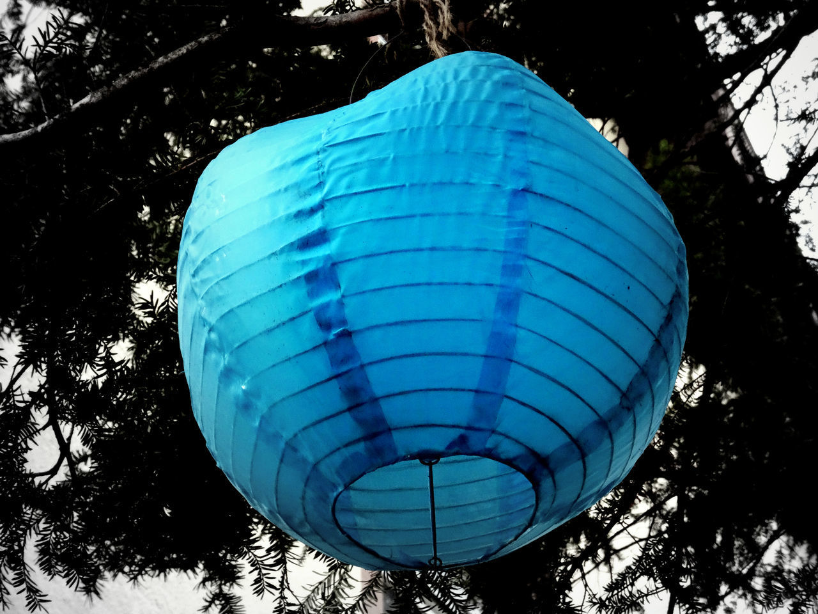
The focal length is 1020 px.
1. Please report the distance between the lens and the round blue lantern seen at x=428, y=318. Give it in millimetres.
about 549 millimetres
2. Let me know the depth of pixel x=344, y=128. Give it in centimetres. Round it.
about 59 centimetres
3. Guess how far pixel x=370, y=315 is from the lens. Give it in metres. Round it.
about 0.55 metres
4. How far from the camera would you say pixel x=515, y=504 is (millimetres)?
about 669 millimetres
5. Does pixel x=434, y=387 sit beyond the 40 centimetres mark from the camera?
yep
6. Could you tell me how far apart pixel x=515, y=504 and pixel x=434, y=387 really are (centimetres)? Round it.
about 15 centimetres
